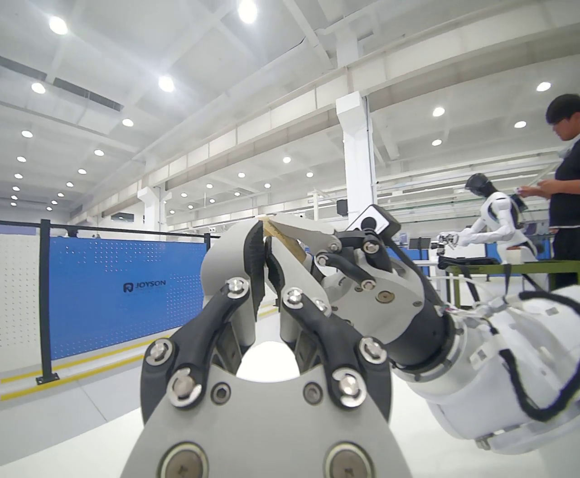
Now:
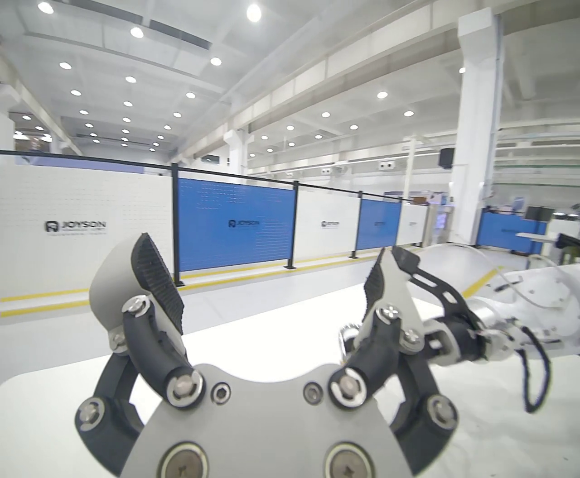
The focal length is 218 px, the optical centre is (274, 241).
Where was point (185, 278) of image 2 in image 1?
[61, 368]
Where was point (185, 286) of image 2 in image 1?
[60, 380]
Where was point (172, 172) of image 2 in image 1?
[41, 230]
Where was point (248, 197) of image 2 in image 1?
[150, 254]
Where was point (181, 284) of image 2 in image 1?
[55, 377]
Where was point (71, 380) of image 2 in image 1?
out of view
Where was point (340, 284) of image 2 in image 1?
[267, 335]
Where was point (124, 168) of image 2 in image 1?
out of view
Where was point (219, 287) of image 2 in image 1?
[110, 373]
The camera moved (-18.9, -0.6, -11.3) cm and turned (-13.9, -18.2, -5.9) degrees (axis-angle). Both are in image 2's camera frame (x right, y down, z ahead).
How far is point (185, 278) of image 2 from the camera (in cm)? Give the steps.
Same point in image 1: (61, 368)
Lens distortion: too large to triangulate
Depth by eye ≈ 217.9 cm
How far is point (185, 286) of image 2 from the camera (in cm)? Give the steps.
Same point in image 1: (60, 380)
Lens distortion: too large to triangulate
Depth by eye ≈ 207.9 cm
